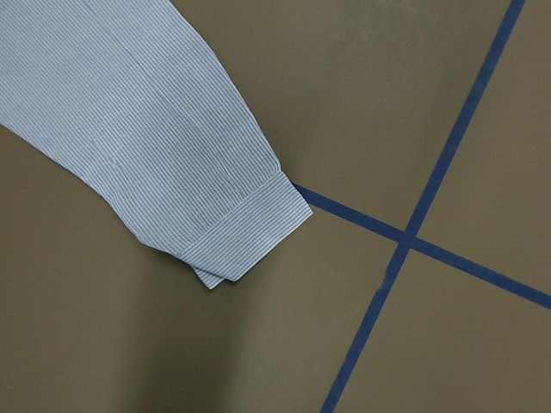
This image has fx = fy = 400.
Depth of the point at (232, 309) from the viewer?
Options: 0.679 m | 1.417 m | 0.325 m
0.325 m
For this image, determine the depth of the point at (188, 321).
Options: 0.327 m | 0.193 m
0.327 m
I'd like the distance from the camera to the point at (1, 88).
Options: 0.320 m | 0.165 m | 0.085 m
0.320 m
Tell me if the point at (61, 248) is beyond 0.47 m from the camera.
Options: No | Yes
No
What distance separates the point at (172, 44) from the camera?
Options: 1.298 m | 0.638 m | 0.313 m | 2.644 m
0.313 m
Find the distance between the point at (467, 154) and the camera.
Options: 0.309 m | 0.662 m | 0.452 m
0.309 m
